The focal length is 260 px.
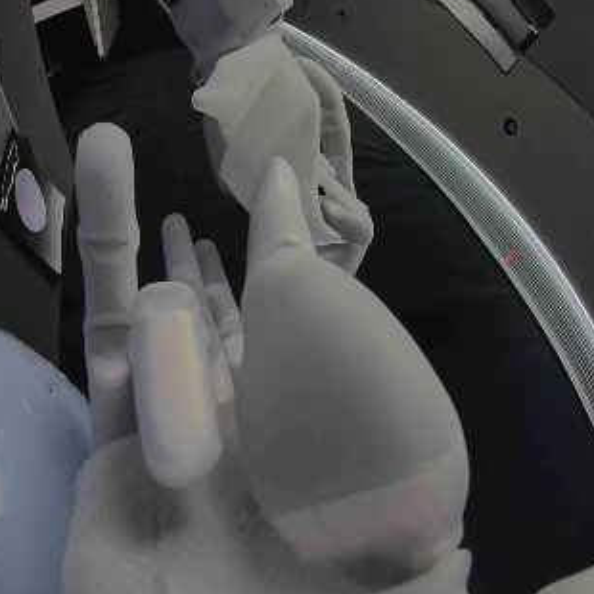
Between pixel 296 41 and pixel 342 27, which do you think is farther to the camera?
pixel 296 41

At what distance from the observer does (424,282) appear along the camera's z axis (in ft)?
3.203

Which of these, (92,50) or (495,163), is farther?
(92,50)

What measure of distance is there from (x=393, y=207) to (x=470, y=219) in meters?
0.485

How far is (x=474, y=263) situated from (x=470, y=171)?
0.398 metres

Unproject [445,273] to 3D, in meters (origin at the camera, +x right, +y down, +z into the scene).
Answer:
(0.654, -0.077, 1.029)

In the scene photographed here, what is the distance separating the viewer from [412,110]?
1.301m

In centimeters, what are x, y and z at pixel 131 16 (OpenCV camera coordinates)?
(-140.8, -189.9, 138.2)

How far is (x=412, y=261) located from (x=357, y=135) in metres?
0.767

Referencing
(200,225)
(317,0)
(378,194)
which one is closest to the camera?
(200,225)

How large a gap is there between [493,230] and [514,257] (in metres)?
0.157

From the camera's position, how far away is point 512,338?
94.4cm

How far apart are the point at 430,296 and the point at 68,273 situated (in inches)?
51.91

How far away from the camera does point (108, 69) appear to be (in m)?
1.391

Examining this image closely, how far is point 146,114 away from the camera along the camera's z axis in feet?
3.724

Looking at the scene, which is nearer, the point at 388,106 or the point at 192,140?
the point at 192,140

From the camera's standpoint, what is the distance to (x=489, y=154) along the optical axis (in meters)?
1.014

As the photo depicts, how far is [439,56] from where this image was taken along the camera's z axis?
103.2 centimetres

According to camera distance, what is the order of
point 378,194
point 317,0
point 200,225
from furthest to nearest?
point 317,0 → point 378,194 → point 200,225

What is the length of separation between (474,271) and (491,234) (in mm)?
229

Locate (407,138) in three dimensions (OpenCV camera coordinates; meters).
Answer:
(0.683, -0.764, 1.379)

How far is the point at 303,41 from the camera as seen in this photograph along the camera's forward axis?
1832mm

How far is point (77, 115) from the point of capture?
41.51 inches
